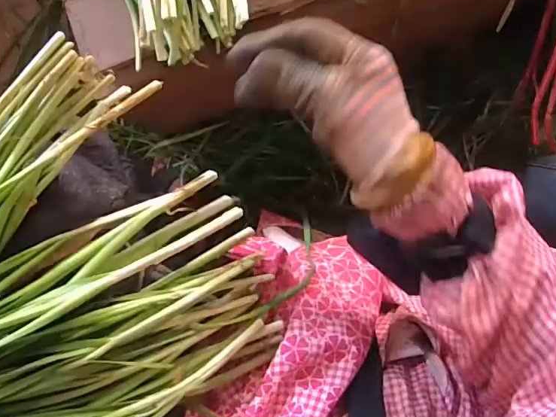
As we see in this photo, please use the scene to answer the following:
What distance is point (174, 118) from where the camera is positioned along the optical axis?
689 mm

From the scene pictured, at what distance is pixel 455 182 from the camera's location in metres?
0.248

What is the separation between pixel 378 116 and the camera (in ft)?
0.812

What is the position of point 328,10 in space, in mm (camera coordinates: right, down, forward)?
(61, -194, 434)

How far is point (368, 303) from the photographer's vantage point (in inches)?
14.53

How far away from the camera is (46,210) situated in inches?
11.23

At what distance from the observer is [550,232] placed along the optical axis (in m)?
0.492

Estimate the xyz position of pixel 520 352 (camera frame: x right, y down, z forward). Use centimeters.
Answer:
(15.5, 8.0, 24.6)

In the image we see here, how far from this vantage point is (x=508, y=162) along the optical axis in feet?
2.202

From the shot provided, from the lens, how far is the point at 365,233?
12.43 inches

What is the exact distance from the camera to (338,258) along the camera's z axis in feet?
1.297
